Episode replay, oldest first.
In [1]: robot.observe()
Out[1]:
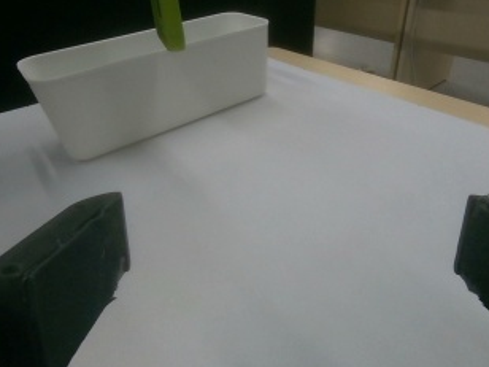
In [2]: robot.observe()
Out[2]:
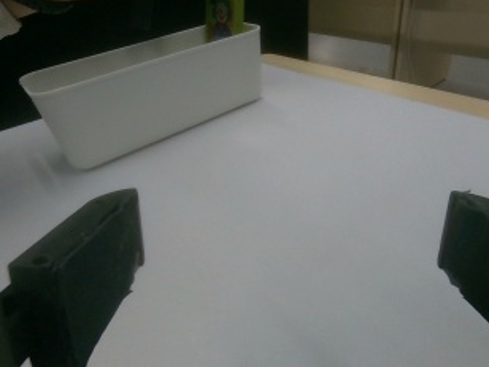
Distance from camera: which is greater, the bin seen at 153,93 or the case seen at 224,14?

the case

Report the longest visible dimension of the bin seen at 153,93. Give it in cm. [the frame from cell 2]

about 25.6 cm

